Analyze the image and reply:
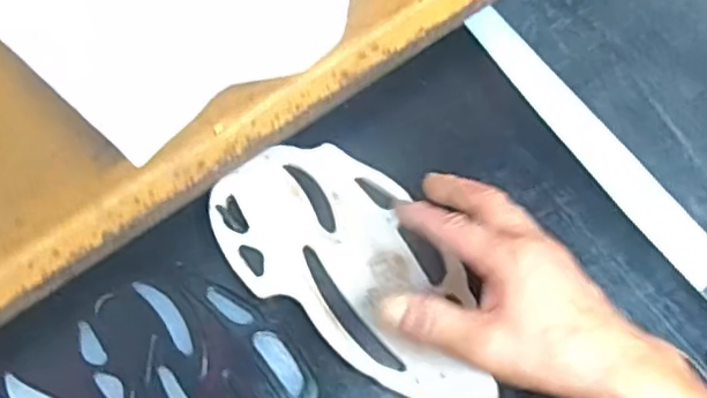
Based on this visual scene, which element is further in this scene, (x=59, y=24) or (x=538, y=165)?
(x=538, y=165)

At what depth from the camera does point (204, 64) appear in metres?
0.38

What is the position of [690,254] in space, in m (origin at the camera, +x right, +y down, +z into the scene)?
(0.251, 0.042, 0.565)

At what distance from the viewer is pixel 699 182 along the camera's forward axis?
0.59 metres

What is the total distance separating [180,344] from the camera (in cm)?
49.8

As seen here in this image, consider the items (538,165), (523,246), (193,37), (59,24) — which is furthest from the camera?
(538,165)

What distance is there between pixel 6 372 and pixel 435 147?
353 millimetres

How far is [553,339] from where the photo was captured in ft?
1.27

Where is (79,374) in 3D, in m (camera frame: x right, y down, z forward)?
(-0.191, 0.122, 0.486)

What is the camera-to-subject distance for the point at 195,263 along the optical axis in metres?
0.52

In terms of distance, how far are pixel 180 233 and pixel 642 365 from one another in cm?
31.1

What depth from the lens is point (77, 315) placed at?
1.629 feet

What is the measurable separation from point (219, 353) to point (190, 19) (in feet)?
0.81

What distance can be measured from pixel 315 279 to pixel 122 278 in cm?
14.0

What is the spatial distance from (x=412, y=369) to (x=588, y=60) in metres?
0.32

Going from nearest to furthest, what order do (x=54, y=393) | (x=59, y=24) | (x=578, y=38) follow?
(x=59, y=24), (x=54, y=393), (x=578, y=38)

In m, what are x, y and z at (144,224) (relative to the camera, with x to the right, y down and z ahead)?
(-0.139, 0.017, 0.472)

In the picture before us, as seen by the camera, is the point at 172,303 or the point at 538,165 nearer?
the point at 172,303

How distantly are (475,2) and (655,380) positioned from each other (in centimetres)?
30.0

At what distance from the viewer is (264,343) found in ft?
1.64

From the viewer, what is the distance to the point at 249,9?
0.37 m

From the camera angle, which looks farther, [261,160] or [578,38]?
[578,38]

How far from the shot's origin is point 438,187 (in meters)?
0.48
